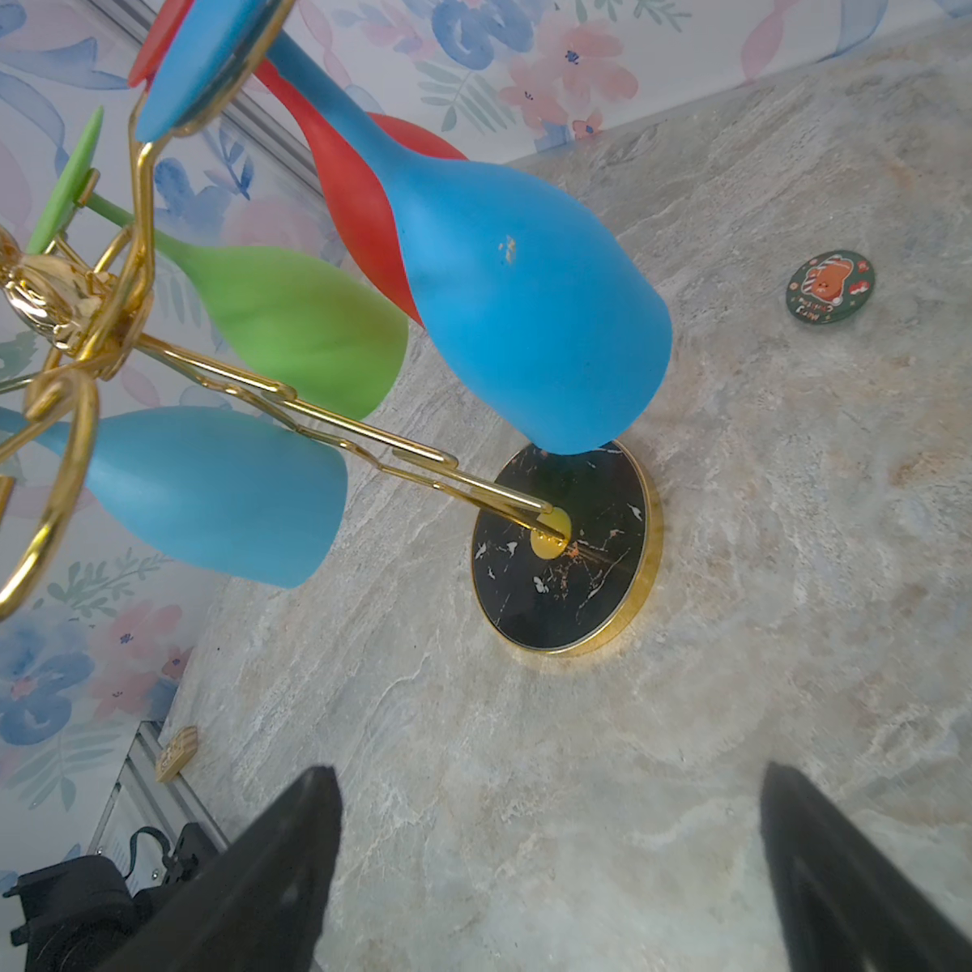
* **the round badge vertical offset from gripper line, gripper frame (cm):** up: 4.4
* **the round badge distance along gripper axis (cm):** 29.4
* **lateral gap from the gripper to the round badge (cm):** right: 18.4
